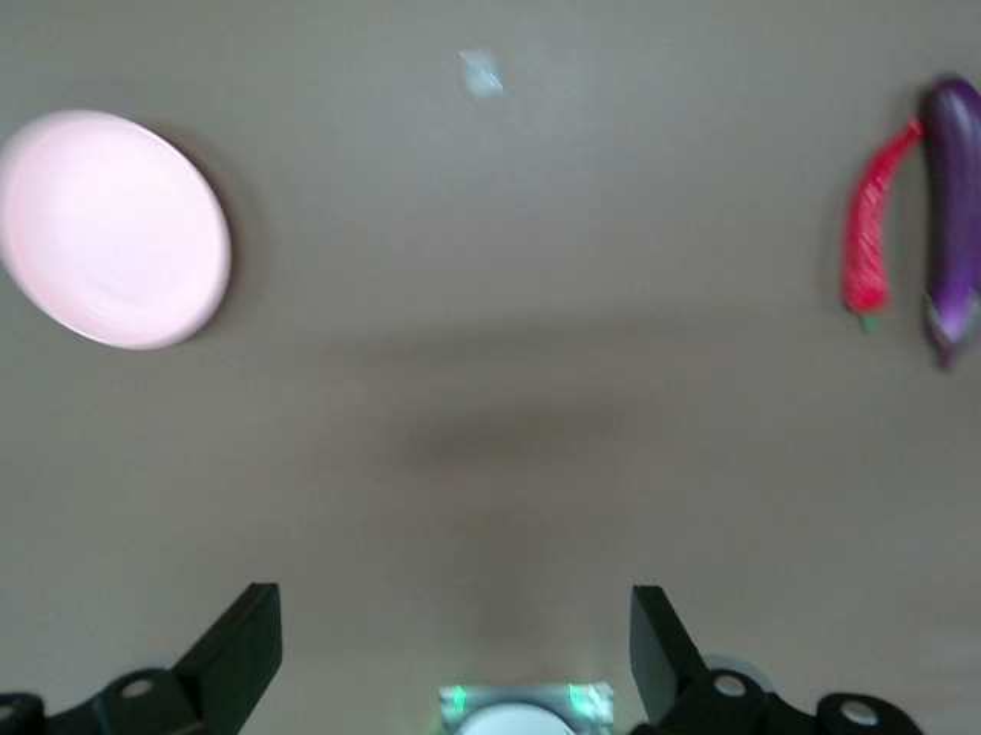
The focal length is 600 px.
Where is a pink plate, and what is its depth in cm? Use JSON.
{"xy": [114, 230], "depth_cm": 53.0}
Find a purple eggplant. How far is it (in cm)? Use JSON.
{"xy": [952, 114], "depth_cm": 46.5}
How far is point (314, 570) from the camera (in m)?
0.652
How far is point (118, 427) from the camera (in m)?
0.601
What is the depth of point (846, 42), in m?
0.472
